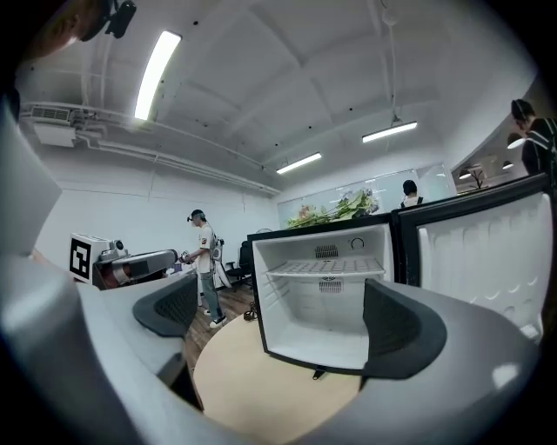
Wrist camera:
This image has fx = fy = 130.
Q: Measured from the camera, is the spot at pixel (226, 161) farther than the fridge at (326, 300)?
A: Yes.
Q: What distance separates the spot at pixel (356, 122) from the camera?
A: 9.2 feet.
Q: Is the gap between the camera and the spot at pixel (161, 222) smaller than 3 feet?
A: No.
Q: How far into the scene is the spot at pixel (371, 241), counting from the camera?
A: 1.4 feet.
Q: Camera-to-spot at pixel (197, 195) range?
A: 10.0 feet.
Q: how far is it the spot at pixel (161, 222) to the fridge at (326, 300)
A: 10.5 feet.
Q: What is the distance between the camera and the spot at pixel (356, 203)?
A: 1.1 feet.
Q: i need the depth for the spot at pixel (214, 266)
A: 5.6 feet.
